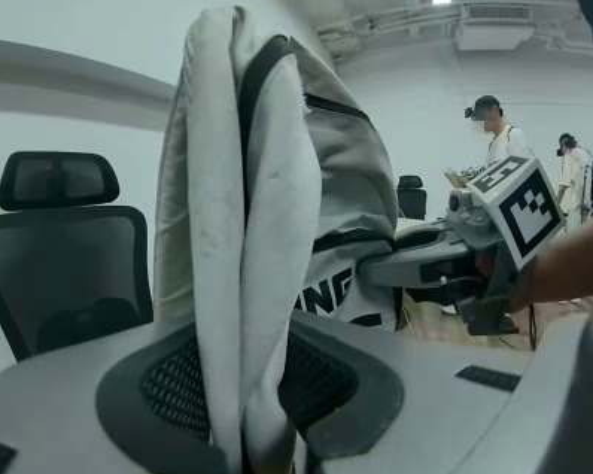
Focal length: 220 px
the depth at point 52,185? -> That's 368 millimetres.
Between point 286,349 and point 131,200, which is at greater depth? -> Point 131,200 is further away.
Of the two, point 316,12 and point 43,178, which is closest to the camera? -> It's point 43,178.
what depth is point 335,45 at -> About 2606 millimetres.
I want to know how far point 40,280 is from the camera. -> Roughly 343 millimetres.
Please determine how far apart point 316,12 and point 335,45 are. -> They're about 851 millimetres apart.
